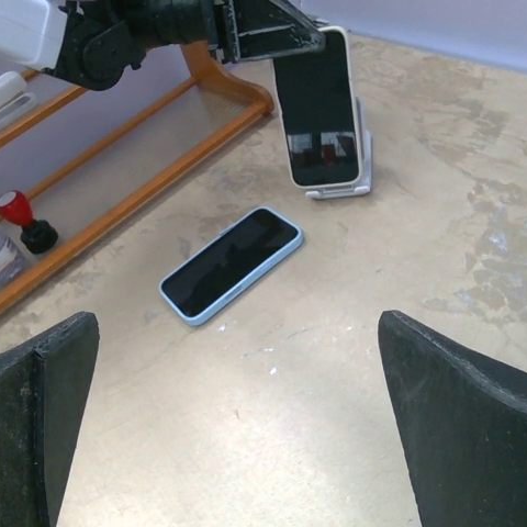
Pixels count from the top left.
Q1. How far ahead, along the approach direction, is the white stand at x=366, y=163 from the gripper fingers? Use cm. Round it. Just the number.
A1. 33

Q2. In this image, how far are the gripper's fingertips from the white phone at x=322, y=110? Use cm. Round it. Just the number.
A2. 37

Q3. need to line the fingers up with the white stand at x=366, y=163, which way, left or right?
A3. right

